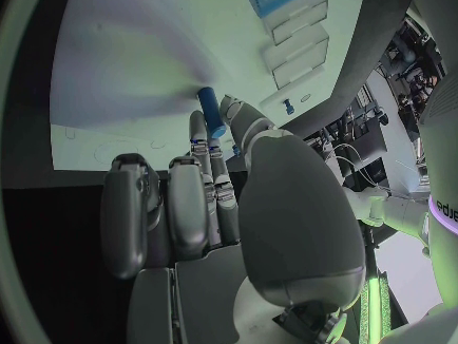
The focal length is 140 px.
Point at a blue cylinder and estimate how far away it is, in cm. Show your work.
Position in the image: (209, 103)
Edges: (203, 88), (219, 136)
Apparent span = √((219 − 203)² + (136 − 88)²) = 51 px
True span ≈ 4.2 cm
Distance from the camera = focal length × true span / apparent span = 140 × 4.2 / 51 = 11.5 cm
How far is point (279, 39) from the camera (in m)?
0.10
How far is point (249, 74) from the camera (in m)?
0.15
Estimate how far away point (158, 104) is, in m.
0.12
